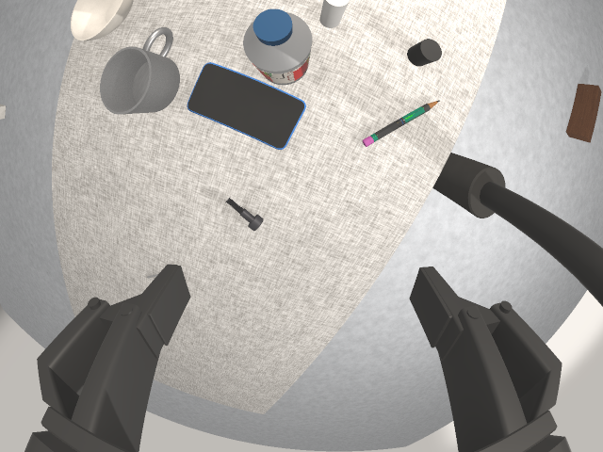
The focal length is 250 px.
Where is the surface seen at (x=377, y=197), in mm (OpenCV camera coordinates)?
(111, -42, 345)

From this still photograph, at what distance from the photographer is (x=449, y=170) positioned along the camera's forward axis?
1.239ft

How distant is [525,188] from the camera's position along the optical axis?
3.723ft

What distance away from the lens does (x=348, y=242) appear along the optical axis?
376mm

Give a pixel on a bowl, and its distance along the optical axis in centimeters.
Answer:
(107, 27), 18.3 centimeters

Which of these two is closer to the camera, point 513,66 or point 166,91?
point 166,91

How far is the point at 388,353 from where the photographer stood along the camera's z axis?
172.3 centimetres

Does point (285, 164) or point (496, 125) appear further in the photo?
point (496, 125)

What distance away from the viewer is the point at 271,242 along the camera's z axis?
14.78 inches

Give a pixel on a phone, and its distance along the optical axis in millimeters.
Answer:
[246, 104], 283 millimeters

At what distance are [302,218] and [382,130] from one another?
0.555 feet

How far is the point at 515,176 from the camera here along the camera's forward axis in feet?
3.62

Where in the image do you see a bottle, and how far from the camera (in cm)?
(276, 47), 16.4 cm

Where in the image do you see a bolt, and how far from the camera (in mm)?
[247,215], 339 mm

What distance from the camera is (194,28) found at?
0.24 m

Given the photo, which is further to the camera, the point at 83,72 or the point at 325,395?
the point at 325,395

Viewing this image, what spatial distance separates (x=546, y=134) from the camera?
0.97 meters

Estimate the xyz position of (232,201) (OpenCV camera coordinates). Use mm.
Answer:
(-97, -34, 333)

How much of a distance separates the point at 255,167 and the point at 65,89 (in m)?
0.41

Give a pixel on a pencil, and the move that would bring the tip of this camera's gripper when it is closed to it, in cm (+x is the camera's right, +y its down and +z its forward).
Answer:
(398, 123), offset (12.9, -15.8, 20.5)

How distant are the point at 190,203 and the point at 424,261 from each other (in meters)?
1.37

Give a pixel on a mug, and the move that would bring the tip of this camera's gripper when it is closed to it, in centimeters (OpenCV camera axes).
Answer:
(134, 78), offset (-24.7, -24.0, 17.2)

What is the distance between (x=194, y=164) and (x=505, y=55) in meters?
1.65
